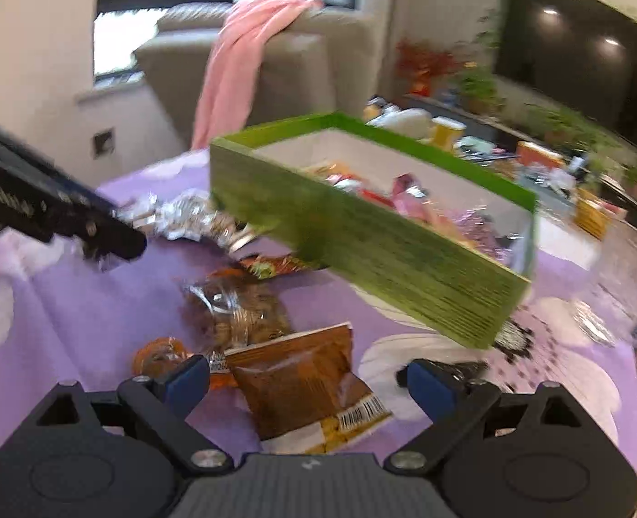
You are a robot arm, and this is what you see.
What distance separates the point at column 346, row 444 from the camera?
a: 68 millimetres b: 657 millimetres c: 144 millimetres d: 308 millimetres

c

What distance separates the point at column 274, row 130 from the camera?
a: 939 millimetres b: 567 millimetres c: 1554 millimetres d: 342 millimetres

d

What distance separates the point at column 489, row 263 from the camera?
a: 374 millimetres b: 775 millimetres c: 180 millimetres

c

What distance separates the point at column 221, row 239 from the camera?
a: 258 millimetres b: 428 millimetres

a

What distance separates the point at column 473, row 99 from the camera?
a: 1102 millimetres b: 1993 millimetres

b

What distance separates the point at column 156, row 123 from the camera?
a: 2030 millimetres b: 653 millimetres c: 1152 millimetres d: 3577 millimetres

c

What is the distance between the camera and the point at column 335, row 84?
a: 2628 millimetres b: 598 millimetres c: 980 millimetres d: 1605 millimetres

b

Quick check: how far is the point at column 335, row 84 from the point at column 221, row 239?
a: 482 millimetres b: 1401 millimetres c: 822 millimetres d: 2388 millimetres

a

